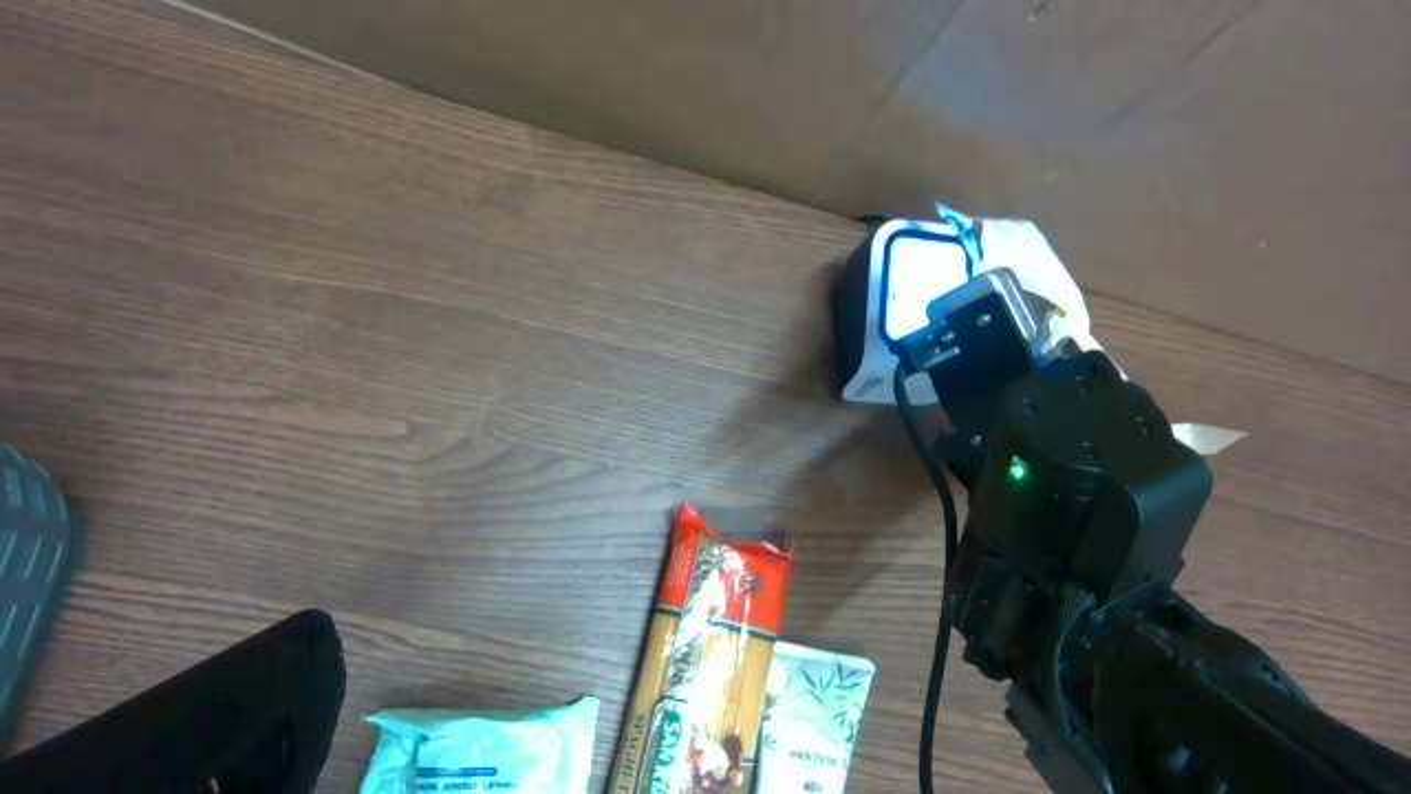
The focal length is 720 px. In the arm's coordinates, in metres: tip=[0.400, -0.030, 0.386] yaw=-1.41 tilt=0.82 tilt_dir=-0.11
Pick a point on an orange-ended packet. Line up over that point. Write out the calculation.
Orange-ended packet: at (688, 742)
Where the gripper would land: (533, 639)
Error right in the image ≈ 0.094 m
Error up in the image ≈ -0.057 m
Image right, in the arm's axes = (cos(yaw), sin(yaw)) = (cos(-1.41), sin(-1.41)) = (0.160, -0.987)
Image up, in the arm's axes = (-sin(yaw), cos(yaw)) = (0.987, 0.160)
Move = error right × image right + error up × image up = 0.094 × (0.160, -0.987) + (-0.057) × (0.987, 0.160) = (-0.041, -0.102) m
New position = tip + move = (0.400, -0.030) + (-0.041, -0.102) = (0.359, -0.132) m
Length of the move = √((-0.041)² + (-0.102)²) = 0.110 m
Already lined up (within 0.02 m)? 0.110 ≥ 0.02, so no
